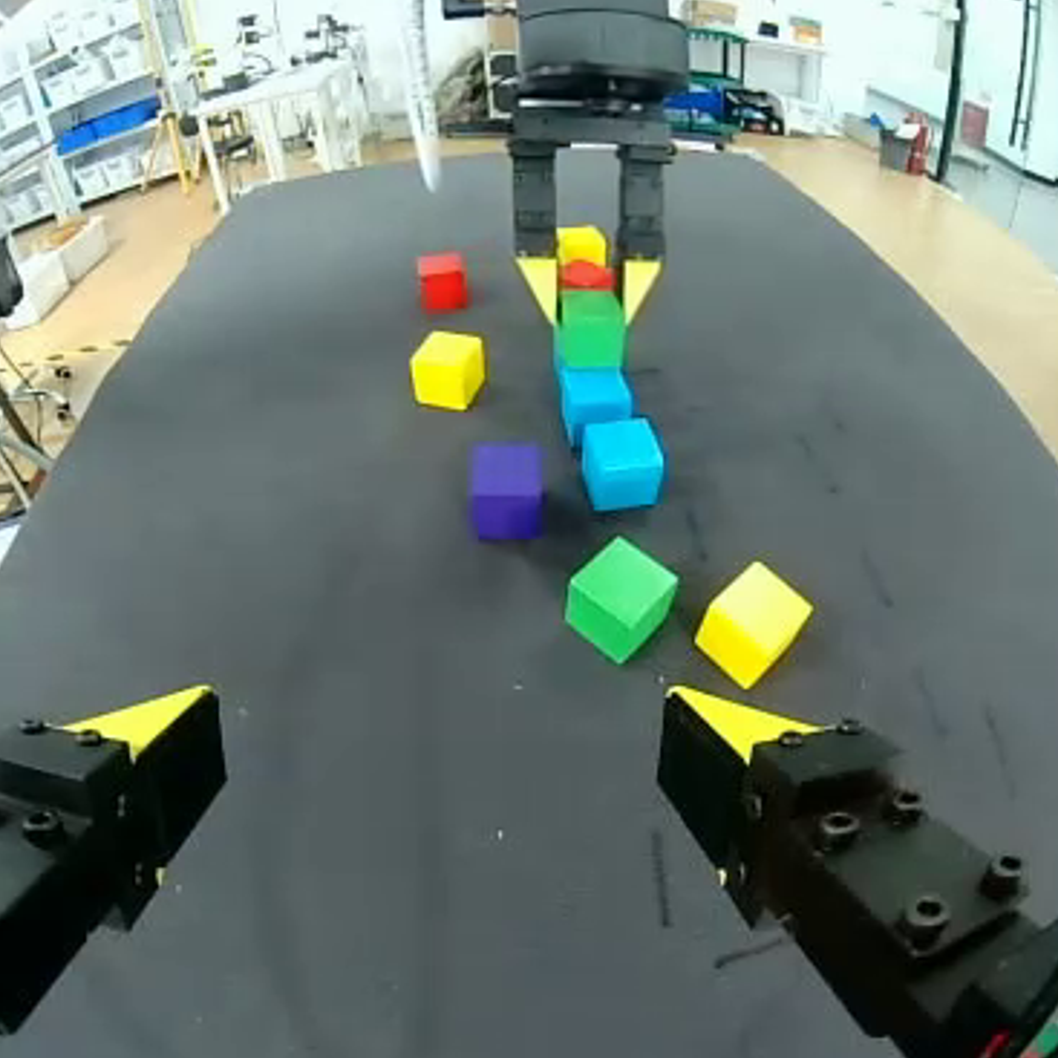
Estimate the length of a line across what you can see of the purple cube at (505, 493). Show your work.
True size ≈ 4.2 cm
Edge pixels: (505, 445), (505, 540)
Apparent size = 540 - 445 = 95 px
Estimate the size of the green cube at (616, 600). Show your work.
True size ≈ 3.9 cm
Edge pixels: (585, 638), (651, 558)
Apparent size = √((651 - 585)² + (638 - 558)²) = 104 px
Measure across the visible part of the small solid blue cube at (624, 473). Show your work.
True size ≈ 3.9 cm
Edge pixels: (617, 423), (629, 509)
Apparent size = √((629 - 617)² + (509 - 423)²) = 87 px
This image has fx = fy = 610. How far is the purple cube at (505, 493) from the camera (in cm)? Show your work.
Distance = focal length × true size / apparent size = 610 × 4.2 / 95 = 27.0 cm
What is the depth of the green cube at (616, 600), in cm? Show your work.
Distance = focal length × true size / apparent size = 610 × 3.9 / 104 = 22.9 cm
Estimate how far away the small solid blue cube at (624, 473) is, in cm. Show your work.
Distance = focal length × true size / apparent size = 610 × 3.9 / 87 = 27.3 cm
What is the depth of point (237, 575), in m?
0.27
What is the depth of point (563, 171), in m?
0.62
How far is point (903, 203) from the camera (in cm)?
257.5
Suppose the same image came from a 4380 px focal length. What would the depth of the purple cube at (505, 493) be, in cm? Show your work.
Distance = focal length × true size / apparent size = 4380 × 4.2 / 95 = 193.6 cm
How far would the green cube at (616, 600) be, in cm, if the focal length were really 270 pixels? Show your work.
Distance = focal length × true size / apparent size = 270 × 3.9 / 104 = 10.1 cm
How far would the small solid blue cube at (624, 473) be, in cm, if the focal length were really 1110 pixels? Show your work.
Distance = focal length × true size / apparent size = 1110 × 3.9 / 87 = 49.8 cm
